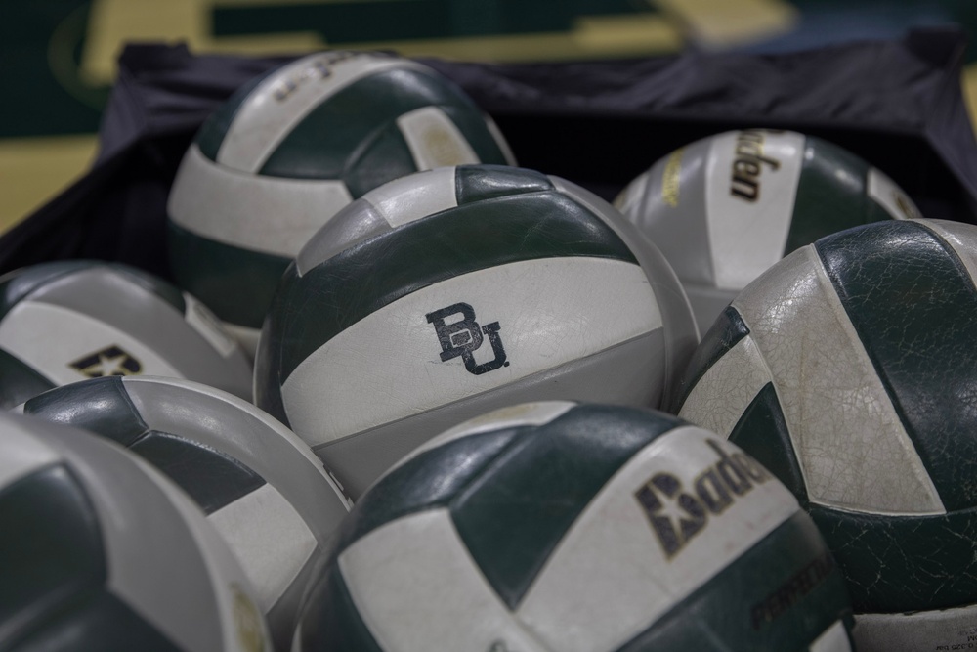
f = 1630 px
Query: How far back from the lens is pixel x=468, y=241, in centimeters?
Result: Approximately 78.1 cm.
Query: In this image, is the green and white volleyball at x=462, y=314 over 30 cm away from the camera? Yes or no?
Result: Yes.
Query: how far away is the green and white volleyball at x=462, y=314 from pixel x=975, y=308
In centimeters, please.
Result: Approximately 23.0 cm.
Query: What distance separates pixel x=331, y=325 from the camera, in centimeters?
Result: Approximately 78.0 cm.
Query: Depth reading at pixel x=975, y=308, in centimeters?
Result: Approximately 71.2 cm.
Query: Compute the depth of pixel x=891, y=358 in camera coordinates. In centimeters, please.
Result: Approximately 70.6 cm.
